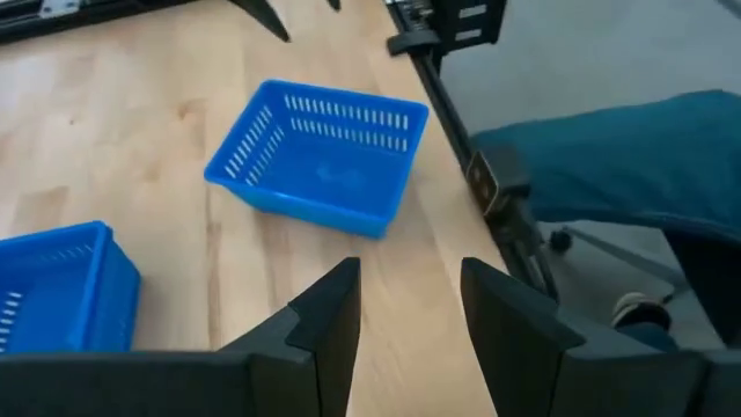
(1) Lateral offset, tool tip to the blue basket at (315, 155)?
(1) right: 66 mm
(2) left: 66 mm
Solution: (2)
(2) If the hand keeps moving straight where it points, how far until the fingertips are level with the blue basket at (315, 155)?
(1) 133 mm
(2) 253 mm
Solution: (2)
